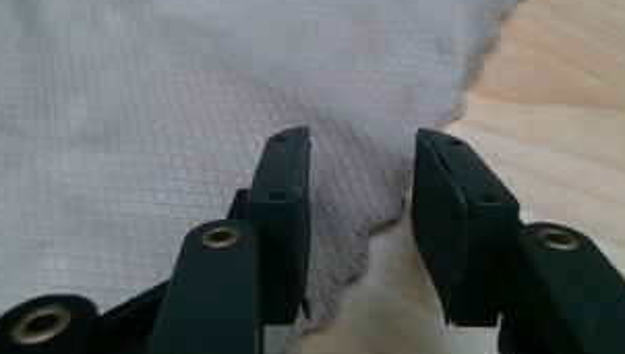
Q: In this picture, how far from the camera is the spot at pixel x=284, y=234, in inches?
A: 2.8 inches
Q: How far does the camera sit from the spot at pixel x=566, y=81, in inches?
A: 5.0 inches
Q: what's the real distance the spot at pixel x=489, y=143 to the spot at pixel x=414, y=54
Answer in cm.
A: 3.5 centimetres
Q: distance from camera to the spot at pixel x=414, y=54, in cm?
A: 13.3 centimetres
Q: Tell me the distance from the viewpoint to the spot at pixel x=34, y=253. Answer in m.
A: 0.109 metres
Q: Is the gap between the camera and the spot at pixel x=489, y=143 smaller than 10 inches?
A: Yes
